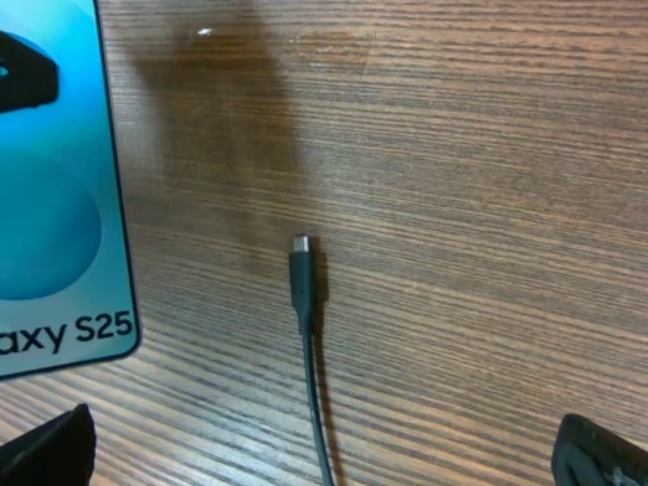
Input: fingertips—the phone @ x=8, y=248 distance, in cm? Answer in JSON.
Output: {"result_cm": 12.6}
